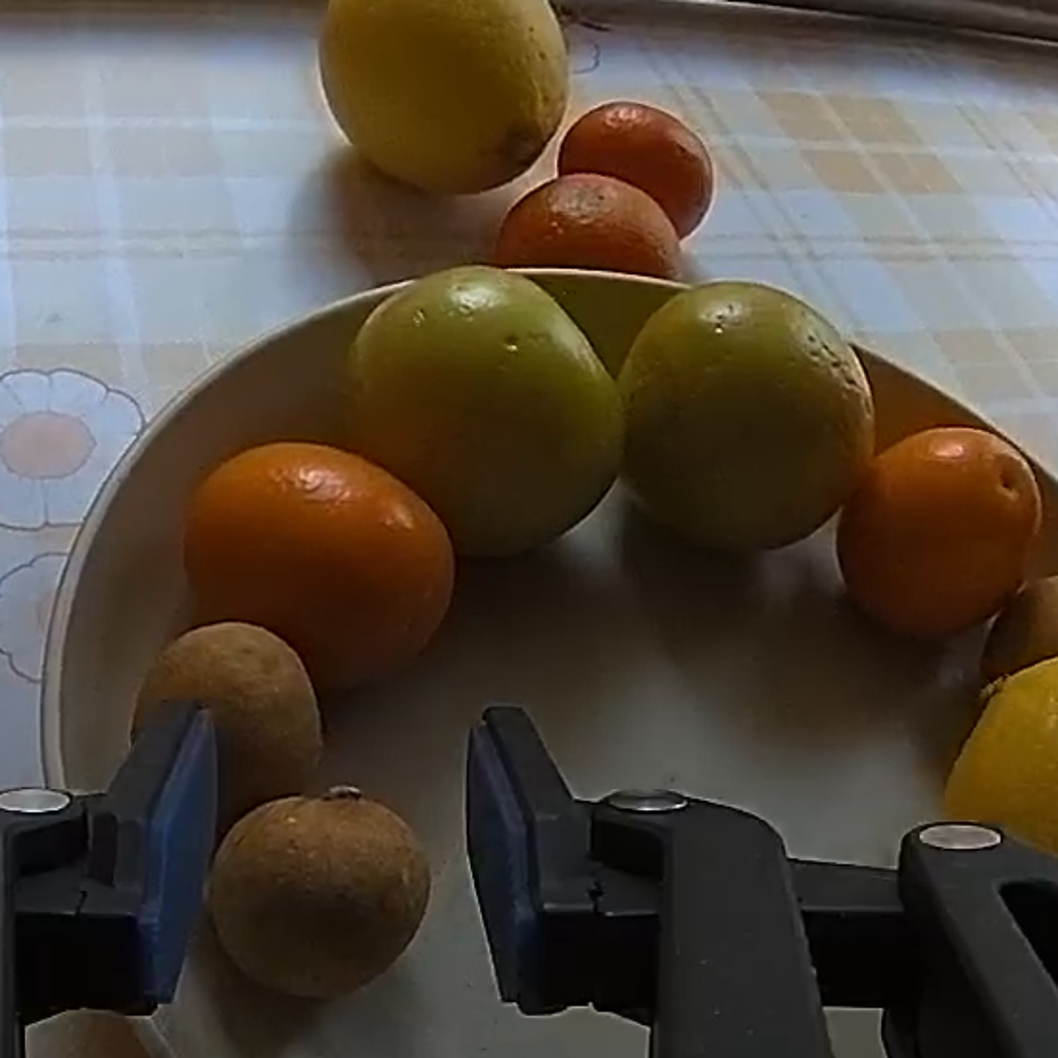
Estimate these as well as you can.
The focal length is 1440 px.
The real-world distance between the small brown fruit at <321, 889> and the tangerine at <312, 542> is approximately 5.2 centimeters.
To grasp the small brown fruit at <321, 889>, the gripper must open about 2.8 centimeters.
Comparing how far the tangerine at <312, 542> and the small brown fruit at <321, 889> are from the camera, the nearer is the small brown fruit.
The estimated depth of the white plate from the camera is 23.4 centimeters.
